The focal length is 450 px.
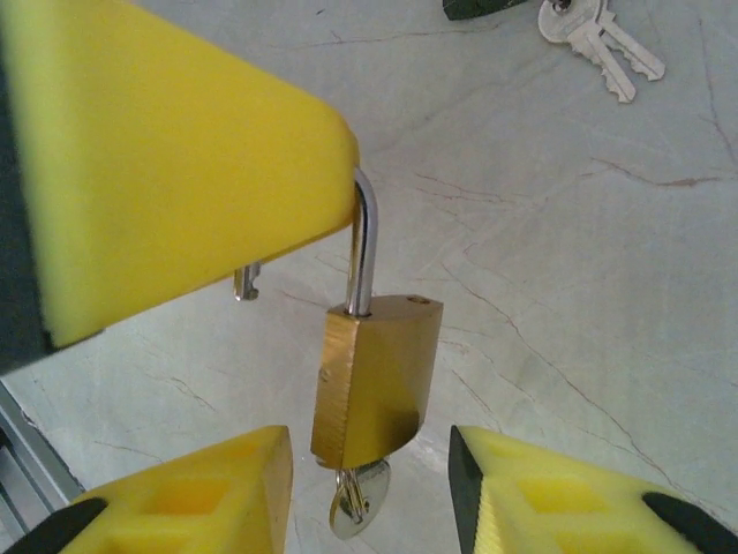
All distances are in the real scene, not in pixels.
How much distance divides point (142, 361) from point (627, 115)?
22.6 cm

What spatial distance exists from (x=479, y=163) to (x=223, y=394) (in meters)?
0.140

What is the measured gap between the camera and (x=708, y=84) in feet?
0.368

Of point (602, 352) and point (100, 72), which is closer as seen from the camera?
point (100, 72)

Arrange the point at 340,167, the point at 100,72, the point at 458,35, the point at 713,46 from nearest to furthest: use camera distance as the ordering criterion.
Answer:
the point at 100,72
the point at 340,167
the point at 713,46
the point at 458,35

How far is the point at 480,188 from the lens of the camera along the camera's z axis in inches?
5.56

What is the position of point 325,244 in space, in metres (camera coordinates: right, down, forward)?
(-0.014, -0.013, 0.171)

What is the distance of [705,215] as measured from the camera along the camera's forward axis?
0.111m

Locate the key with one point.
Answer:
(360, 502)

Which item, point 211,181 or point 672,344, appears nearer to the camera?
point 211,181

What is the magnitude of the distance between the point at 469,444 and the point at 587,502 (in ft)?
0.065

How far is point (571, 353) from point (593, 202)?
0.042m

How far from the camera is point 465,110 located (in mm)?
145

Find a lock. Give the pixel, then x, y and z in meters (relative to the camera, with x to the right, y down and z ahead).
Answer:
[376,387], at (0.002, 0.018, 0.074)

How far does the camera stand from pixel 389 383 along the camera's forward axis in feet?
0.245

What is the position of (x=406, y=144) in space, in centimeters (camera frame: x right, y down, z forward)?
(1.5, -4.6, 15.5)

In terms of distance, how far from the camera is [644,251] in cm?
11.8

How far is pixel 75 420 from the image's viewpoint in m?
0.254

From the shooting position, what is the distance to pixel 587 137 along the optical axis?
0.413 ft
